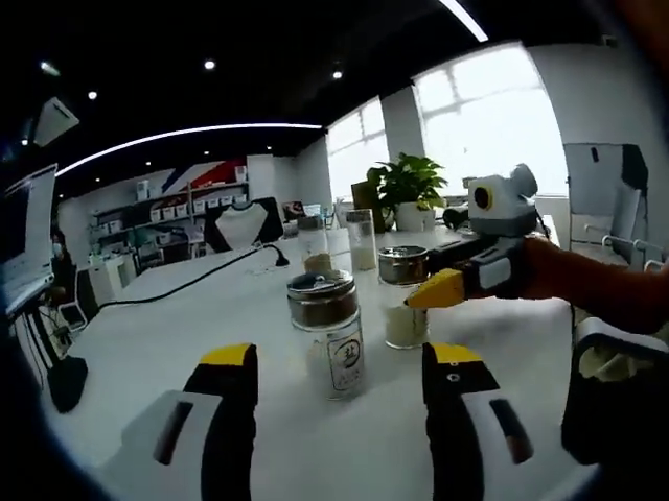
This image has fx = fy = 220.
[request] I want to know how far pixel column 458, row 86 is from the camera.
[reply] 1.77 m
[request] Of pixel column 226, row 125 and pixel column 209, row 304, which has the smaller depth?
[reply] Pixel column 209, row 304
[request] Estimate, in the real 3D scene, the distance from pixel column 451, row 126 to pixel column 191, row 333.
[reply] 2.84 m
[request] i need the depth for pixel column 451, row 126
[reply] 2.07 m
